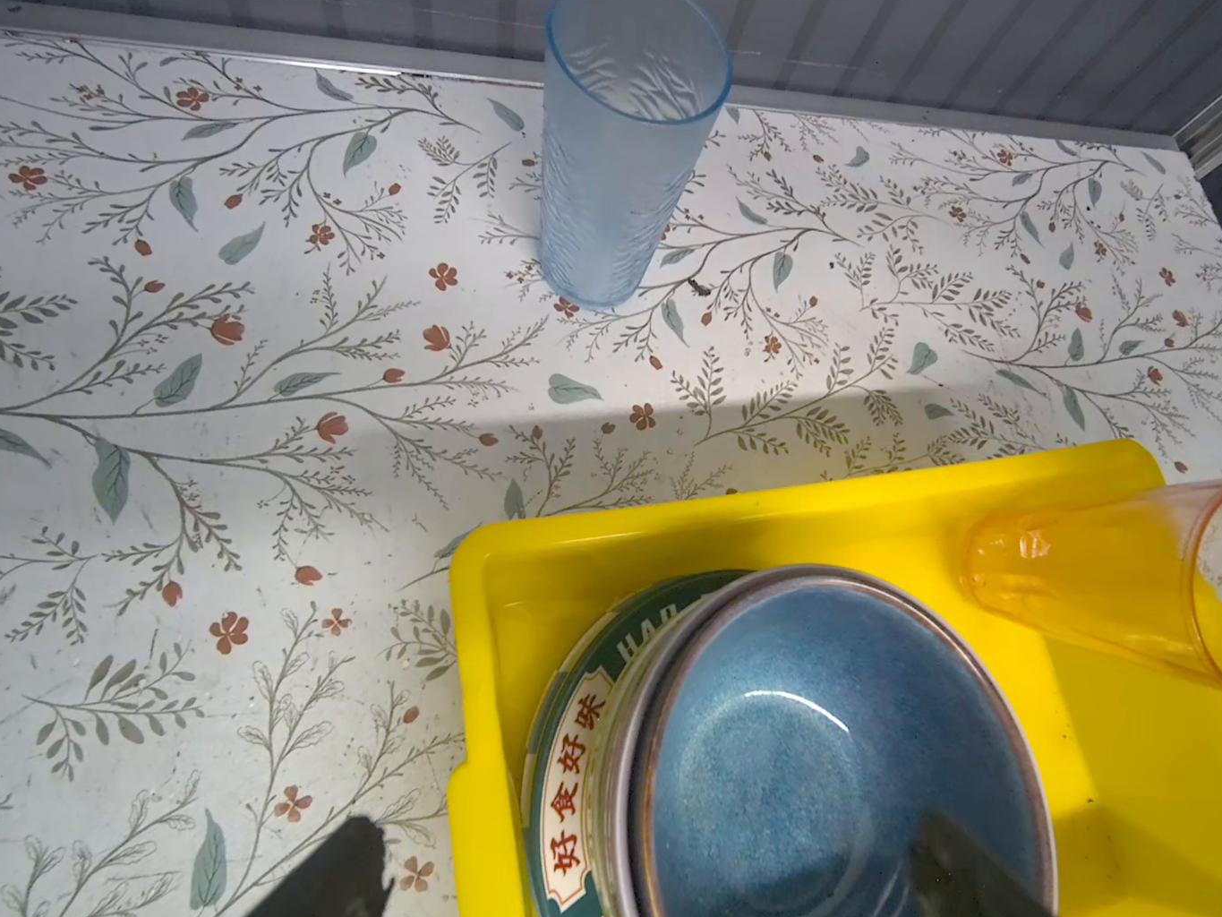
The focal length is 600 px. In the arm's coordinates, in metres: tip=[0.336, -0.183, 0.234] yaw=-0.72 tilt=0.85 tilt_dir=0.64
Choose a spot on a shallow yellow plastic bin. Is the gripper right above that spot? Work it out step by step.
Shallow yellow plastic bin: at (1199, 895)
Going straight down, the gripper lands at: (539, 785)
Error right in the image ≈ 0.343 m
Error up in the image ≈ -0.057 m
Image right, in the arm's axes = (cos(yaw), sin(yaw)) = (cos(-0.72), sin(-0.72)) = (0.752, -0.659)
Image up, in the arm's axes = (-sin(yaw), cos(yaw)) = (0.659, 0.752)
Move = error right · image right + error up · image up = 0.343 · (0.752, -0.659) + (-0.057) · (0.659, 0.752) = (0.220, -0.269) m
New position = tip + move = (0.336, -0.183) + (0.220, -0.269) = (0.556, -0.452) m
Length of the move = √(0.220² + (-0.269)²) = 0.348 m
Lined up (within 0.02 m)? 0.348 ≥ 0.02, so no
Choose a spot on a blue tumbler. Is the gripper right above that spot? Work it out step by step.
Blue tumbler: at (637, 56)
Going straight down, the gripper lands at: (539, 785)
Error right in the image ≈ 0.026 m
Error up in the image ≈ 0.315 m
Image right, in the arm's axes = (cos(yaw), sin(yaw)) = (cos(-0.72), sin(-0.72)) = (0.752, -0.659)
Image up, in the arm's axes = (-sin(yaw), cos(yaw)) = (0.659, 0.752)
Move = error right · image right + error up · image up = 0.026 · (0.752, -0.659) + 0.315 · (0.659, 0.752) = (0.227, 0.220) m
New position = tip + move = (0.336, -0.183) + (0.227, 0.220) = (0.563, 0.037) m
Length of the move = √(0.227² + 0.220²) = 0.316 m
Lined up (within 0.02 m)? 0.316 ≥ 0.02, so no
